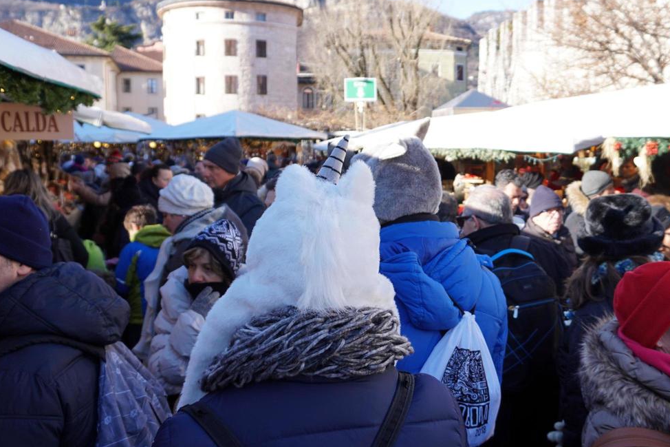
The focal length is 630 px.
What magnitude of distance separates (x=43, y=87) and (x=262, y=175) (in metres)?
5.39

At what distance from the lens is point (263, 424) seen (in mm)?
1306

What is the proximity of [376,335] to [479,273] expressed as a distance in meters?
1.29

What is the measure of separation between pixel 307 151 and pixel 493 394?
26.1 meters

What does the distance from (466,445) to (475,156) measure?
8.46 m

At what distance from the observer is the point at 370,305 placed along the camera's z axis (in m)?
1.49

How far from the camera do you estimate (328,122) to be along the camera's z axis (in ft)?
121

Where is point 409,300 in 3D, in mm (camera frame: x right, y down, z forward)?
(281, 287, 2349)

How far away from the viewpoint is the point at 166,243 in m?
3.96

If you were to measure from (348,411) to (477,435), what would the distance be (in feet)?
4.14

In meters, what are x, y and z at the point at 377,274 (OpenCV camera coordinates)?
(0.10, 0.12, 1.52)

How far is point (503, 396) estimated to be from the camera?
3.45m

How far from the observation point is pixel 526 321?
345 centimetres

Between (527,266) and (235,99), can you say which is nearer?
(527,266)

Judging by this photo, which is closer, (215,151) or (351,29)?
(215,151)

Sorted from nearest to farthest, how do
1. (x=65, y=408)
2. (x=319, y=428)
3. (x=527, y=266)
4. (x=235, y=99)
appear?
(x=319, y=428), (x=65, y=408), (x=527, y=266), (x=235, y=99)

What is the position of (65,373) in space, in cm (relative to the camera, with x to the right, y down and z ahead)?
(-73, 41, 182)

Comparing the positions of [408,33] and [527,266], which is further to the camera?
[408,33]

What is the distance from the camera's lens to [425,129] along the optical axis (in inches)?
155

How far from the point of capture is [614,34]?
13284 millimetres

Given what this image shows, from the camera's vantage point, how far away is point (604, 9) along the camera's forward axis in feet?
42.1

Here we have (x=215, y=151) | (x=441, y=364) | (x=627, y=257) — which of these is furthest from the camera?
(x=215, y=151)

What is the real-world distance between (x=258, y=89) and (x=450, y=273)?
50.5 m
